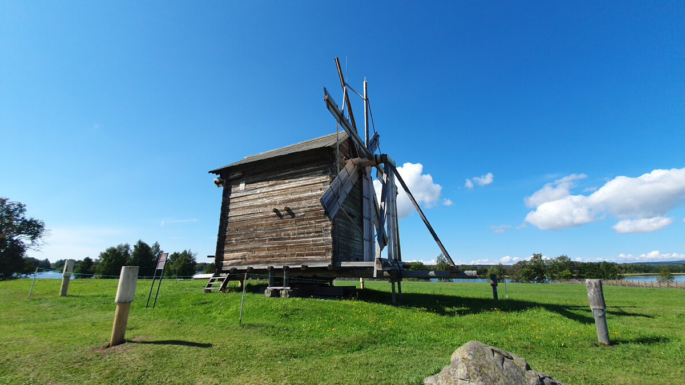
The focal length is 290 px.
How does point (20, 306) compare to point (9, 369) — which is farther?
point (20, 306)

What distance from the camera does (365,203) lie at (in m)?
16.0

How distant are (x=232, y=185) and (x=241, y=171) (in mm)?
972

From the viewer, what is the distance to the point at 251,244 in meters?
14.8

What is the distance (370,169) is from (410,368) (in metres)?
12.3

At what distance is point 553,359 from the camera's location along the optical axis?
593 cm

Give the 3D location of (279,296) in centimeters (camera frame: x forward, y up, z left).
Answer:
(1291, -458, 275)

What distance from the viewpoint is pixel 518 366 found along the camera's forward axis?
400cm

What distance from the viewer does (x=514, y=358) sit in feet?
13.8

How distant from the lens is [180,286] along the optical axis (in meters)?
18.0

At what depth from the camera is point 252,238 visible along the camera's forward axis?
1491 cm

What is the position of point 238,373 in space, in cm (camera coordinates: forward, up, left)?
(479, -296, 170)

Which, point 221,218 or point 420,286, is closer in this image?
point 221,218

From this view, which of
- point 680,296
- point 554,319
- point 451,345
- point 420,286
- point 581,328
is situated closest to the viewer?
point 451,345

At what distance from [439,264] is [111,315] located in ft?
232

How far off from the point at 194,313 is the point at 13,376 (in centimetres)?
524

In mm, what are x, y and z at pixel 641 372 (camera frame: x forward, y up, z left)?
(5230, -3209, -5333)

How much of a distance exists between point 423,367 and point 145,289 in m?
16.3

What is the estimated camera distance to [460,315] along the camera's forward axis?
10047 millimetres

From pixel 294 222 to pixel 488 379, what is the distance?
11.1 metres

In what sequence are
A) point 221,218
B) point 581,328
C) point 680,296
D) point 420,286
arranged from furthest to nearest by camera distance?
point 420,286, point 680,296, point 221,218, point 581,328

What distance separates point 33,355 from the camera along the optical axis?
524cm
